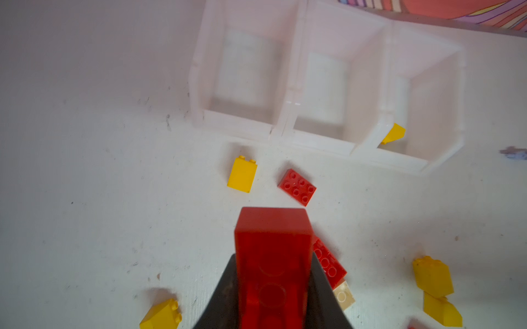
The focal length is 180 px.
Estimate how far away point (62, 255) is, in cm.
23.6
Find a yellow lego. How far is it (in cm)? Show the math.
Location: (244, 168)
Endpoints: (231, 170), (254, 177)
Apparent size = √((254 - 231)² + (177 - 170)²) = 24 px
Actual size ≈ 3.2 cm
Depth = focal length · actual size / apparent size = 180 · 3.2 / 24 = 24.0 cm
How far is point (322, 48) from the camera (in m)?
0.30
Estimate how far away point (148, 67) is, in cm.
27.5
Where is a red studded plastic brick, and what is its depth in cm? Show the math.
Location: (293, 184)
Endpoints: (283, 176), (311, 197)
Apparent size = √((311 - 283)² + (197 - 176)²) = 35 px
Actual size ≈ 4.9 cm
Depth = focal length · actual size / apparent size = 180 · 4.9 / 35 = 25.2 cm
